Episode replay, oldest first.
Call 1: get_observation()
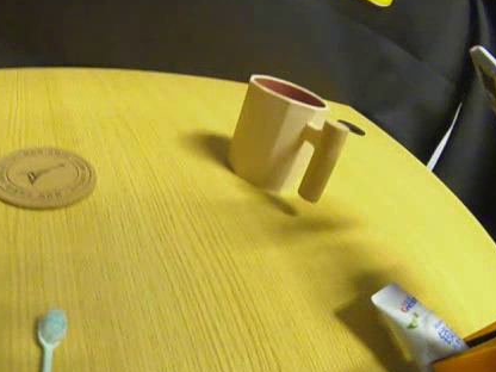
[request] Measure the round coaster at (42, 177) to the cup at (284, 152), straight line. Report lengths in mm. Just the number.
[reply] 215
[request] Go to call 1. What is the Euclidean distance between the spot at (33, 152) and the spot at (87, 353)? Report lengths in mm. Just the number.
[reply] 224
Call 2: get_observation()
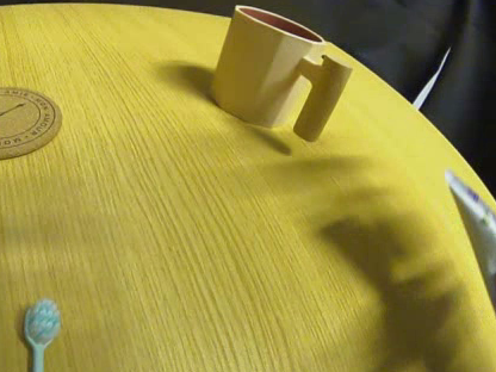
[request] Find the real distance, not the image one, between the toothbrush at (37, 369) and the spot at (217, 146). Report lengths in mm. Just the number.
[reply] 220
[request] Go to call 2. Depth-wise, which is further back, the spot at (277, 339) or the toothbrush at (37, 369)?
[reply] spot at (277, 339)
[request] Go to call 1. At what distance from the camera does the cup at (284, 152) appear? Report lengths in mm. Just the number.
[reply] 356
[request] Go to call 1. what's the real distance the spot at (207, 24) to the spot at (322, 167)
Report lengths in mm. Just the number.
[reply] 384
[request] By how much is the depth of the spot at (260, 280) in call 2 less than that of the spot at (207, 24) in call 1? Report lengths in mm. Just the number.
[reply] 374
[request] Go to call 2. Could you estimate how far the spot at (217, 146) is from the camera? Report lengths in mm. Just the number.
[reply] 291
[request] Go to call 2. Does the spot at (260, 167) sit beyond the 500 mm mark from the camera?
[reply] no
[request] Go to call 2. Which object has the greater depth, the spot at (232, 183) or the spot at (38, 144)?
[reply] spot at (232, 183)
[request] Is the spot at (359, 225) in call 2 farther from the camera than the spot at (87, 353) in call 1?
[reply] yes
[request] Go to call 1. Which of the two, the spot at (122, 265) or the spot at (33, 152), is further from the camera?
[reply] spot at (33, 152)
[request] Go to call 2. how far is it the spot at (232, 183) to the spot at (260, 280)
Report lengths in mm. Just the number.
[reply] 82
